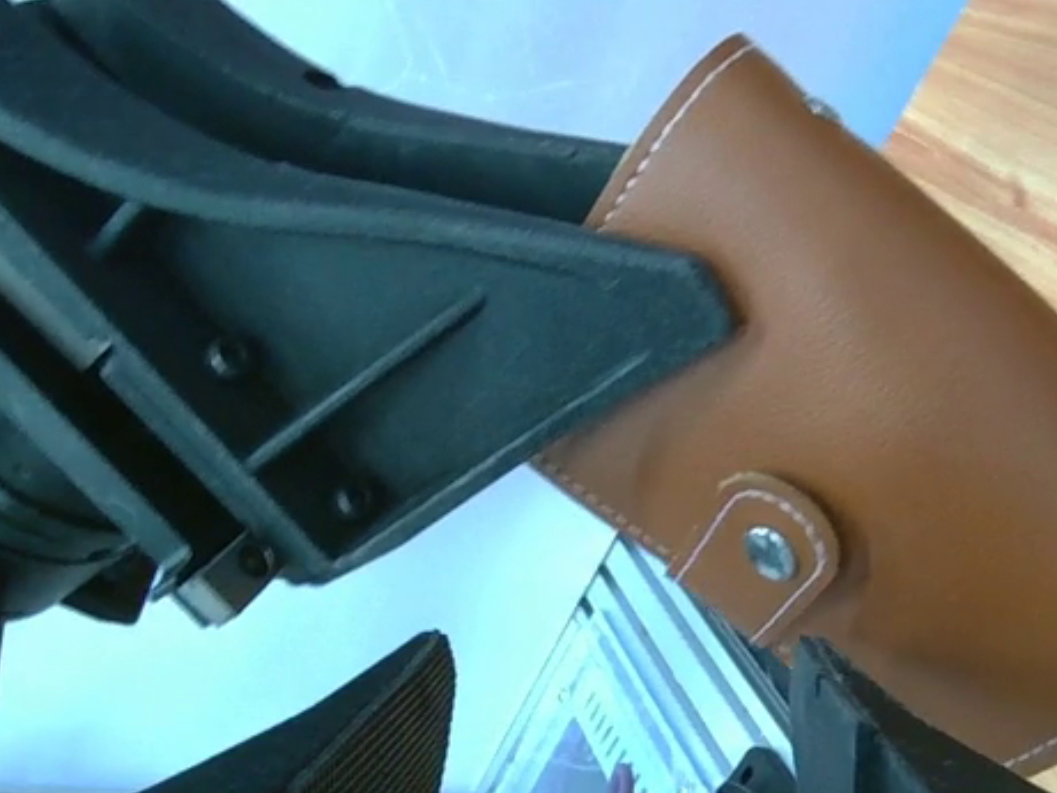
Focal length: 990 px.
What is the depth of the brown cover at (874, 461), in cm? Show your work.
Physical span ≈ 6.5 cm
Endpoints: (735, 623), (1026, 286)
Span in the image = √((1026 - 735)² + (623 - 286)²) = 445 px
Depth = focal length × physical span / span in the image = 990 × 6.5 / 445 = 14.5 cm
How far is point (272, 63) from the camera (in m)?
0.164
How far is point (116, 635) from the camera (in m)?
0.572
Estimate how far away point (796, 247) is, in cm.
12.9
